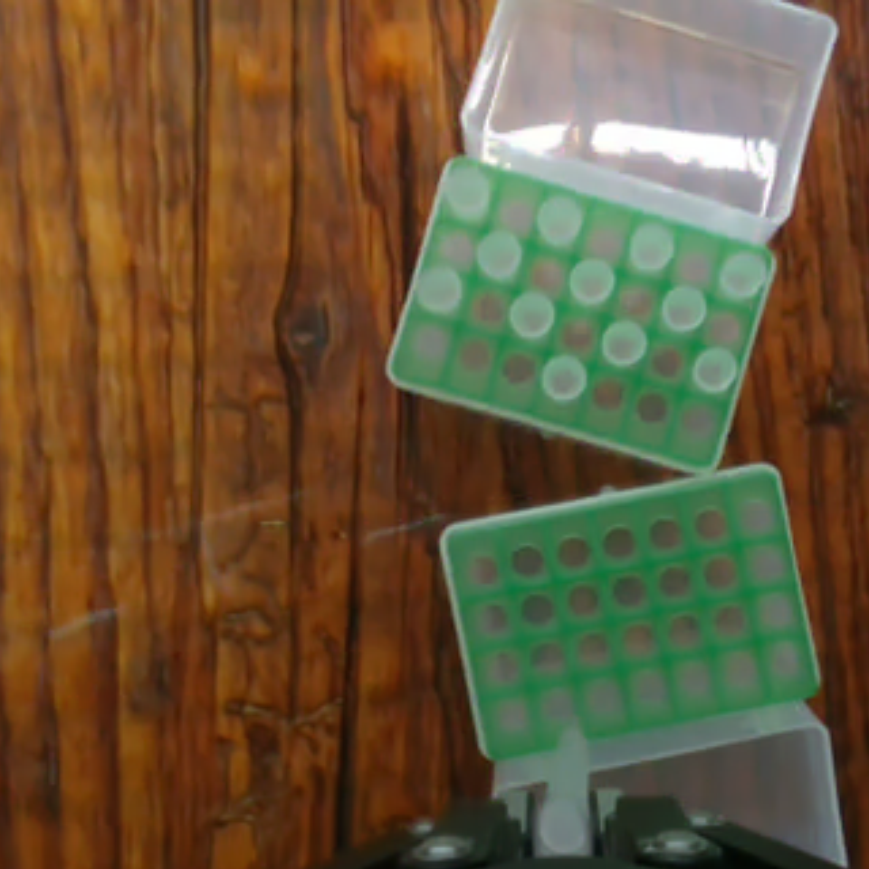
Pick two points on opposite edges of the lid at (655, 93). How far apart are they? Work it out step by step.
Real size ~ 15.4 cm
Edges: (483, 50), (807, 132)
Size in the image = sqrt((807 - 483)**2 + (132 - 50)**2) = 334 px
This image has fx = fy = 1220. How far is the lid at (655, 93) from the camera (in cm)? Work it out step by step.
Depth = focal length * real size / size in the image = 1220 * 15.4 / 334 = 56.3 cm
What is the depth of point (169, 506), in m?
0.563
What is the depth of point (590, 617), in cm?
43.8
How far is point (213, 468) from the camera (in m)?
0.565
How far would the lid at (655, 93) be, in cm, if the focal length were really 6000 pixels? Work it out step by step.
Depth = focal length * real size / size in the image = 6000 * 15.4 / 334 = 276.6 cm
